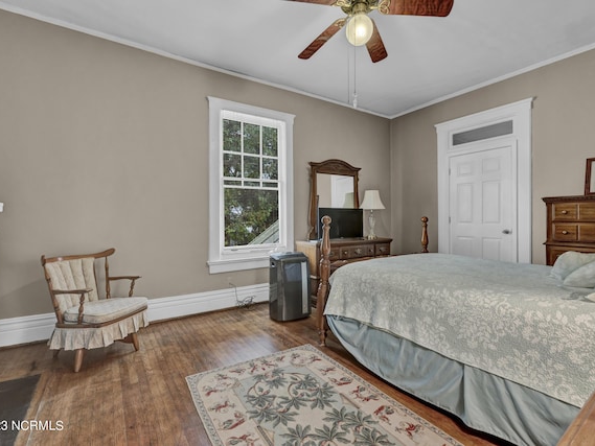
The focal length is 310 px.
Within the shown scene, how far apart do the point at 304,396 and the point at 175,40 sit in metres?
3.50

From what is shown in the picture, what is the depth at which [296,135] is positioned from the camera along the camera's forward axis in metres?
4.45

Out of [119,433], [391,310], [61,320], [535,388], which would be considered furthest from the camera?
[61,320]

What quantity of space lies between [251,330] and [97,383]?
135 centimetres

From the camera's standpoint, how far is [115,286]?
128 inches

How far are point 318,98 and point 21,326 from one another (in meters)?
4.33

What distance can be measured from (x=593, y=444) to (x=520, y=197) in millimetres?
4077

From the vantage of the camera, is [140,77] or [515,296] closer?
[515,296]

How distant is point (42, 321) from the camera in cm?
292

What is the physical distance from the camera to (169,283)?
354 cm

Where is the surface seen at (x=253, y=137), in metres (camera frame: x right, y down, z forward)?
(-0.58, -1.13, 4.15)

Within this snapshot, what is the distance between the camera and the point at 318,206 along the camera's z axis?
4604mm

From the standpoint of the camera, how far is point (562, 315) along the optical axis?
4.42 ft

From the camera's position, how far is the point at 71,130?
305 centimetres

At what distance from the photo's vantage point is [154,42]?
3315mm

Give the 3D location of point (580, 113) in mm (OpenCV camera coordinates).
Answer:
(3122, -1210, 3392)

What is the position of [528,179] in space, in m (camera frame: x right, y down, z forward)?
(2.85, -0.54, 3.81)

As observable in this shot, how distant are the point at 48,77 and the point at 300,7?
2398 millimetres

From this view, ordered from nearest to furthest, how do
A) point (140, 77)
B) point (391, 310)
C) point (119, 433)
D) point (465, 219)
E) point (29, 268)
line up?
point (119, 433), point (391, 310), point (29, 268), point (140, 77), point (465, 219)

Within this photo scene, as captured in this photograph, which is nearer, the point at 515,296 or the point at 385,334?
the point at 515,296

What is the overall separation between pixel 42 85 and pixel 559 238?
17.2 feet

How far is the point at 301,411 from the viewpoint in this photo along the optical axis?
1824 mm

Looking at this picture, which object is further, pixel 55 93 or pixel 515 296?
pixel 55 93
